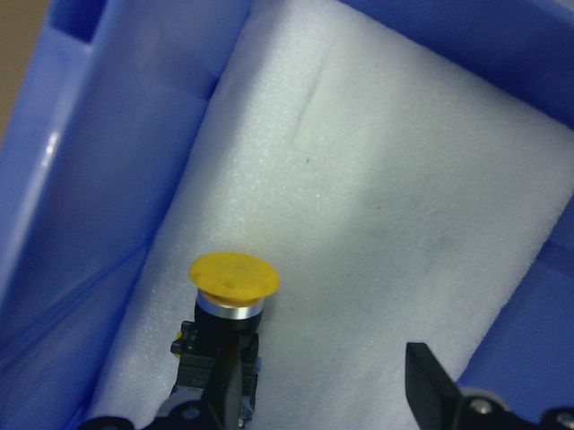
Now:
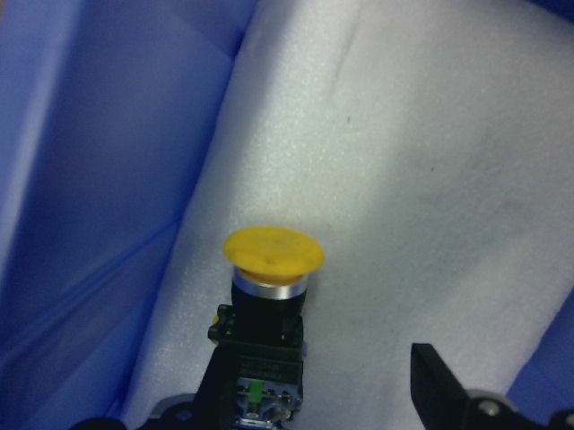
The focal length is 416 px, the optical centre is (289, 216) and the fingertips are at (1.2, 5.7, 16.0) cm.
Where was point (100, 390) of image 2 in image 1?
[69, 397]
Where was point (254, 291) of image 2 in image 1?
[214, 311]
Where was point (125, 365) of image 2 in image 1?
[91, 374]
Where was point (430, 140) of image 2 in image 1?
[378, 182]
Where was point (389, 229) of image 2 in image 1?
[340, 259]
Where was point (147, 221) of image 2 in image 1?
[123, 248]
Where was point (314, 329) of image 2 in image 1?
[268, 346]
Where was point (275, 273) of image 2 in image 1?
[234, 296]
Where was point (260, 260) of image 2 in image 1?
[221, 284]
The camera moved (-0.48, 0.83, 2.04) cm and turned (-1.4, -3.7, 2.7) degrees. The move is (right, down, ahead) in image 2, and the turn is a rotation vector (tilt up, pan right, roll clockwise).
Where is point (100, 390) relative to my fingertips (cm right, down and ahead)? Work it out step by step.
Same point in image 1: (69, 397)
Lens distortion: small, but there's too little parallax to triangulate reliably
Estimated depth ≈ 16.4 cm
Right of the camera = (x - centre x) × depth / focal length = (100 - 289) × 16.4 / 416 = -7.5 cm
Down from the camera = (y - centre y) × depth / focal length = (390 - 216) × 16.4 / 416 = 6.9 cm
Offset = (right, down, depth) - fingertips = (-7.5, 6.9, 16.4) - (1.2, 5.7, 16.0) = (-8.7, 1.2, 0.4) cm
Between the fingers? no
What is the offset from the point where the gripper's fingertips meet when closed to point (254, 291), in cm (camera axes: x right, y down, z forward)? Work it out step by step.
Same point in image 1: (214, 311)
Lens distortion: small
Without the rotation = (214, 311) rotated by (1.4, 3.7, -2.7) degrees = (246, 302)
Parallax in y = 302 - 291 = 11 px
Pixels from centre = 302 - 216 = 86 px
Depth = (focal length × move down - pixels from centre × move ahead) / parallax = (416 × 0.83 - 86 × 2.04) / 11 = (345.28 - 175.44) / 11 = 169.84 / 11 = 15.4 cm
Right of the camera = (x - centre x) × depth / focal length = (254 - 289) × 15.4 / 416 = -1.3 cm
Down from the camera = (y - centre y) × depth / focal length = (291 - 216) × 15.4 / 416 = 2.8 cm
Offset = (right, down, depth) - fingertips = (-1.3, 2.8, 15.4) - (1.2, 5.7, 16.0) = (-2.5, -2.9, -0.6) cm
Between the fingers? no
